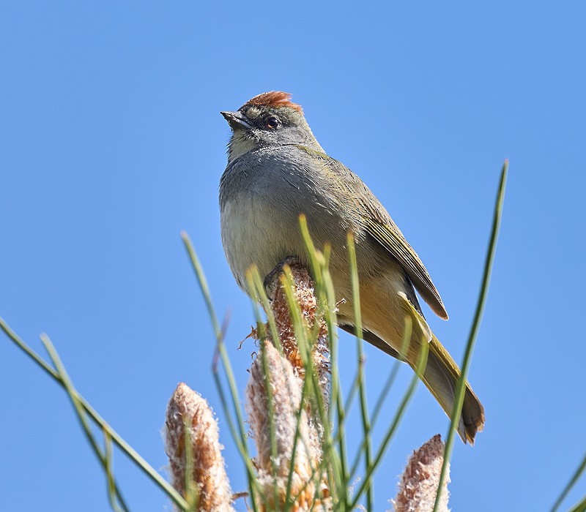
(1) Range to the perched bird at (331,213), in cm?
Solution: Along the camera's viewing axis, the perched bird at (331,213) is 43cm out.
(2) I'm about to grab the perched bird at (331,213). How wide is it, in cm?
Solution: The perched bird at (331,213) has a width of 6cm.
